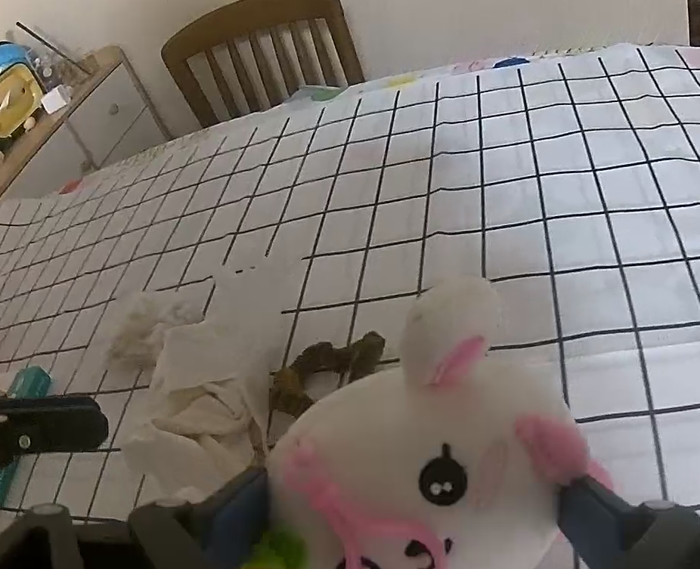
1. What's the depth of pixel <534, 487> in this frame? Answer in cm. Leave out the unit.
11.3
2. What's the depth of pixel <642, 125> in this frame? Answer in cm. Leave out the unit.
36.3
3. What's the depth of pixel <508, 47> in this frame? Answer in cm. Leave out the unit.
114.1
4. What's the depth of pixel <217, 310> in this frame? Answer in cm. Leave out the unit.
37.6
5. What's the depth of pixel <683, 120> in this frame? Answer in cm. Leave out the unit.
35.2
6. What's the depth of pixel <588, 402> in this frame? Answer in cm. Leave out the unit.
23.0
